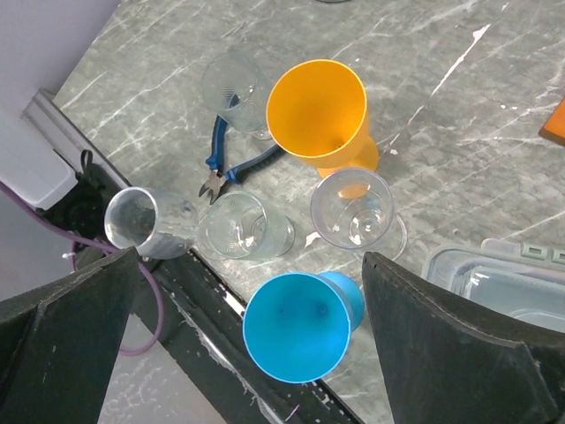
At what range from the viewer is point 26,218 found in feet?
2.017

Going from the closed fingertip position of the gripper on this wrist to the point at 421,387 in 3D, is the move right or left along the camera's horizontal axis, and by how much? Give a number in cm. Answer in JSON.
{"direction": "right", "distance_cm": 4.7}

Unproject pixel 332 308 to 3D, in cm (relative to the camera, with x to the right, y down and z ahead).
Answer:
(4.9, 9.7, 38.9)

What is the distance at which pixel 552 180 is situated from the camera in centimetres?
40.2

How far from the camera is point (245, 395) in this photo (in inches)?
18.17

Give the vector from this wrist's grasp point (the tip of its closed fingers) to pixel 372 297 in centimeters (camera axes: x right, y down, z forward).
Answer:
(4.5, 1.2, -1.2)

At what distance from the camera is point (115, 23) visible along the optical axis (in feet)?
2.026

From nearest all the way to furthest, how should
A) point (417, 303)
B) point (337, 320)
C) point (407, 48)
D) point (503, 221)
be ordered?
point (417, 303) → point (337, 320) → point (503, 221) → point (407, 48)

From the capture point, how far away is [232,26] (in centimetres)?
54.5

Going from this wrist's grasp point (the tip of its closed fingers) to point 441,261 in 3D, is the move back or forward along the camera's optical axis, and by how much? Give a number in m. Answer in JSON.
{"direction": "forward", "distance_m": 0.168}

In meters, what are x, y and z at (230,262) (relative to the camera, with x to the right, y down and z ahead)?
(-0.068, 0.066, 0.496)

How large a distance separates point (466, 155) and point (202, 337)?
384mm

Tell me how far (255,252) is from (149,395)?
0.932 ft

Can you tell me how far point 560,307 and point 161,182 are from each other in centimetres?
49.2

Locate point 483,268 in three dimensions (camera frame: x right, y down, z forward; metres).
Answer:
(0.159, 0.045, 0.311)

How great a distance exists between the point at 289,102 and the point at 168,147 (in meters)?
0.268

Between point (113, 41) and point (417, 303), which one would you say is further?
point (113, 41)

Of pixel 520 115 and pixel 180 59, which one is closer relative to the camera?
pixel 520 115

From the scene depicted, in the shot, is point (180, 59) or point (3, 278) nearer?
point (180, 59)

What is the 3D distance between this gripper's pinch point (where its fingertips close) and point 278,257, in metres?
0.332

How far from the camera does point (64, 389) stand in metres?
0.092

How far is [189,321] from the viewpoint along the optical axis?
0.497m

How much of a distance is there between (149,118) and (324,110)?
31.1cm

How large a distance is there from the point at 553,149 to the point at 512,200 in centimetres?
6.6

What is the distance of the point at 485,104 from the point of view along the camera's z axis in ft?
1.414

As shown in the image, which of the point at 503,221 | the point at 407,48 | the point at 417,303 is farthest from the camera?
the point at 407,48

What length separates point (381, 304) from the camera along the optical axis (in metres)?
0.126
